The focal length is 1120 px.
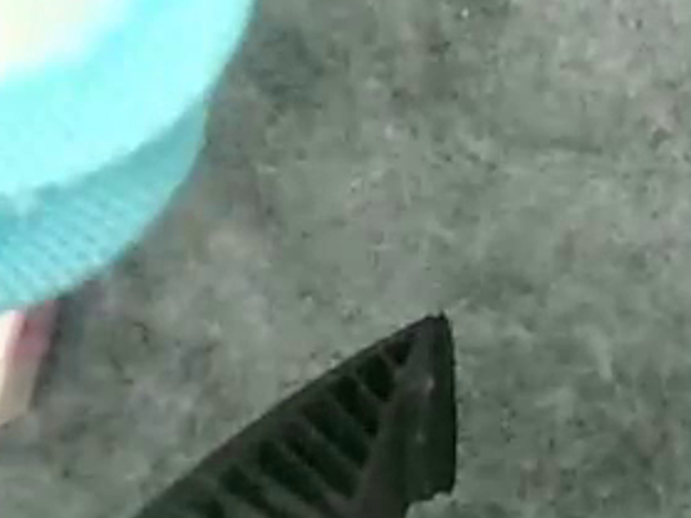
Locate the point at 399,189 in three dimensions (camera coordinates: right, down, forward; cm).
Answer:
(0.7, -0.9, 14.0)

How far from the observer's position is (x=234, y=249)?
140 millimetres

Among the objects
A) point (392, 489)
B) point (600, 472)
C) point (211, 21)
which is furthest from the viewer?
point (600, 472)

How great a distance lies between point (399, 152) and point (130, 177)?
2.05 inches

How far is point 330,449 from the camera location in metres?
0.109

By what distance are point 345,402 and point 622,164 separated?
49mm

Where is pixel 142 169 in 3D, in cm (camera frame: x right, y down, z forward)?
(-1.7, -0.7, 9.6)

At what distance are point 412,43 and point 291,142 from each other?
0.065 ft

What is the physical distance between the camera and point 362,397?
0.380 ft

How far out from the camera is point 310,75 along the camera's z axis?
14.1 centimetres

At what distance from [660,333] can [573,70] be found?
35 mm

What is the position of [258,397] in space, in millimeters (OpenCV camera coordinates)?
(-10, 16, 139)

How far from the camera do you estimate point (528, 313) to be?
0.456 ft

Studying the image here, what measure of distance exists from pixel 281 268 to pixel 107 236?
43 mm

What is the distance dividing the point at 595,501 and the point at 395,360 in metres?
0.035

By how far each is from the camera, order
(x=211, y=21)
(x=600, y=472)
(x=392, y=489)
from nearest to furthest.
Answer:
(x=211, y=21)
(x=392, y=489)
(x=600, y=472)

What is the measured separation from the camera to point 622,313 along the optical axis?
0.454 ft

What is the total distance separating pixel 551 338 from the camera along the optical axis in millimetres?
139

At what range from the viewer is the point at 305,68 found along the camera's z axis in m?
0.141

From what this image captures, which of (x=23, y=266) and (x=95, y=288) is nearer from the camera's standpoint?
(x=23, y=266)

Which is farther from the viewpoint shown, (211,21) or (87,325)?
(87,325)

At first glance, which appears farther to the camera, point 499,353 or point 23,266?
point 499,353

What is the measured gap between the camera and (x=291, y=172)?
0.461 feet
